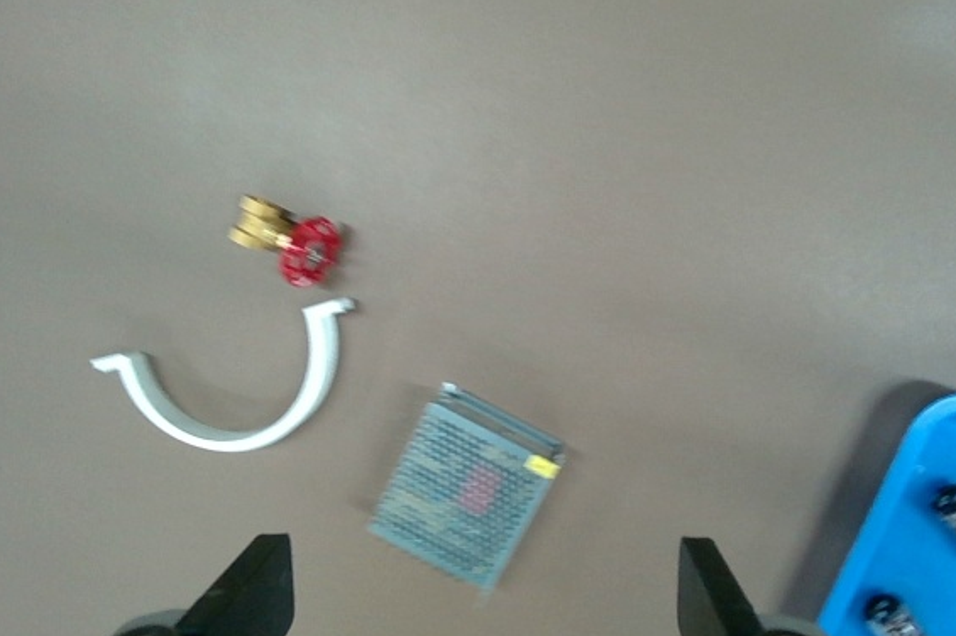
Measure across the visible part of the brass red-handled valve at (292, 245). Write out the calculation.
Actual size ≈ 7.6 cm
Opposite edges: (234, 226), (337, 260)
Size in pixels = √((337 - 234)² + (260 - 226)²) = 108 px
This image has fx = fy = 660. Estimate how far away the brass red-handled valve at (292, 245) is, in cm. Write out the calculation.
Distance from the camera = focal length · actual size / size in pixels = 660 · 7.6 / 108 = 46.4 cm
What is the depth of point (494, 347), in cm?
48.6
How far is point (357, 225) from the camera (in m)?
0.481
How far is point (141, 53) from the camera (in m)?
0.475
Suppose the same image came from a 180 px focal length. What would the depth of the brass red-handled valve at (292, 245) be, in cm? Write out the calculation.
Distance from the camera = focal length · actual size / size in pixels = 180 · 7.6 / 108 = 12.7 cm
